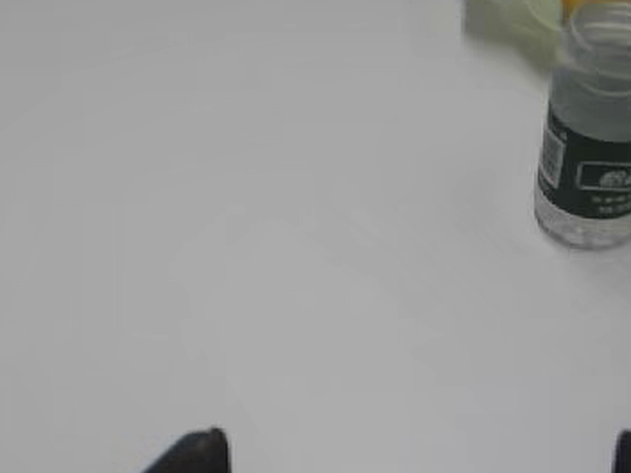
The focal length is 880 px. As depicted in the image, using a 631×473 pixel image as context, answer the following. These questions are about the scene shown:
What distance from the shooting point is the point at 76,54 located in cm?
59.4

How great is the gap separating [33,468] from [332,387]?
0.430 ft

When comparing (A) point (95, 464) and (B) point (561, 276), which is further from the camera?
(B) point (561, 276)

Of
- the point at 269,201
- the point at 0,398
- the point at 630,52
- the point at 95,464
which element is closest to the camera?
the point at 630,52

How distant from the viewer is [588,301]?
16.42 inches

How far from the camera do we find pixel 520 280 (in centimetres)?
43.0

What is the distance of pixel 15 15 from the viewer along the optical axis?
63.1 cm

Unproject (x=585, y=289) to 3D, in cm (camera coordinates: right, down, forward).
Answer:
(13.2, 2.6, 42.2)

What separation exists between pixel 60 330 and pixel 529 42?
1.096ft

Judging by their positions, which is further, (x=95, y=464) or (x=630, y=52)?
(x=95, y=464)

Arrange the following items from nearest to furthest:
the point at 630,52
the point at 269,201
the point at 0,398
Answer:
the point at 630,52 < the point at 0,398 < the point at 269,201

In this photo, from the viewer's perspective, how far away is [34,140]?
538 millimetres

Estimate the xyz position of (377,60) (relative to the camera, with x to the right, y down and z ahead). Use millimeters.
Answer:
(40, -112, 564)

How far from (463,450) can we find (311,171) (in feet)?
0.63

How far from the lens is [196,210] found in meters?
0.49

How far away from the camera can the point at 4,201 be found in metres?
0.51

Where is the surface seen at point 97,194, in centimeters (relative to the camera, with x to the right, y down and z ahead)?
(-11.9, -2.3, 50.2)

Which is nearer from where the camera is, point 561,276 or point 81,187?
point 561,276

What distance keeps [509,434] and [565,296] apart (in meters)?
0.08

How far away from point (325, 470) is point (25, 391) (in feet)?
0.47

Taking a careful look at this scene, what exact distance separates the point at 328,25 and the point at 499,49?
0.12 metres

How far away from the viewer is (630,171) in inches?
15.50

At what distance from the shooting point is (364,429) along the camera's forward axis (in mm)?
383
